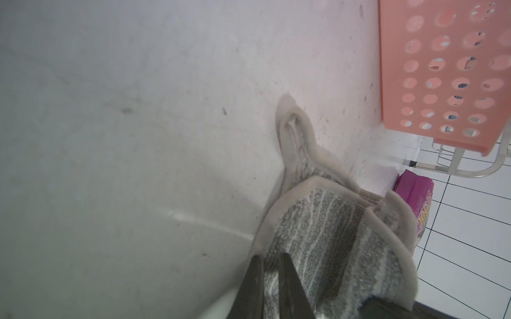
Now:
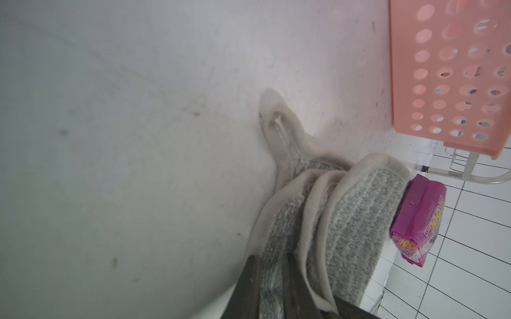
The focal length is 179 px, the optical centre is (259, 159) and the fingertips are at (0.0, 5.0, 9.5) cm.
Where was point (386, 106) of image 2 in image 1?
[375, 101]
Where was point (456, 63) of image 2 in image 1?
[448, 55]
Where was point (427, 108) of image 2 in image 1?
[418, 103]
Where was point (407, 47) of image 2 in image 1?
[397, 37]
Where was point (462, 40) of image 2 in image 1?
[455, 28]
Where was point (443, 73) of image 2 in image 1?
[433, 66]
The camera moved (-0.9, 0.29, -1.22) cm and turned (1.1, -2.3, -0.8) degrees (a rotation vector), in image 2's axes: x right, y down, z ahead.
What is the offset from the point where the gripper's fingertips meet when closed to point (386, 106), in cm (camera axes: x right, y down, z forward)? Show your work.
Same point in image 1: (375, 101)
Lens distortion: small
Corrected for the turn = (375, 101) rotated by (-1.1, 2.3, 0.8) degrees = (386, 105)
Parallax in y = 105 − 106 = -1 px, too small to triangulate
Estimated depth ≈ 17.6 cm
Right of the camera ≈ 12.5 cm
Down from the camera ≈ -4.9 cm
Offset = (right, down, depth) − fingertips = (12.5, -4.9, 17.6) − (0.0, 5.0, 9.5) = (12.5, -9.9, 8.1) cm
Between the fingers? no
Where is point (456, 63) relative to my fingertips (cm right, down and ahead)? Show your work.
Same point in image 1: (448, 55)
Lens distortion: small
Corrected for the turn = (448, 55) rotated by (-1.1, 2.3, 0.8) degrees = (463, 58)
Parallax in x = 463 − 456 = 7 px, too small to triangulate
Estimated depth ≈ 12.1 cm
Right of the camera ≈ 13.4 cm
Down from the camera ≈ -6.1 cm
Offset = (right, down, depth) − fingertips = (13.4, -6.1, 12.1) − (0.0, 5.0, 9.5) = (13.4, -11.1, 2.6) cm
Between the fingers? no
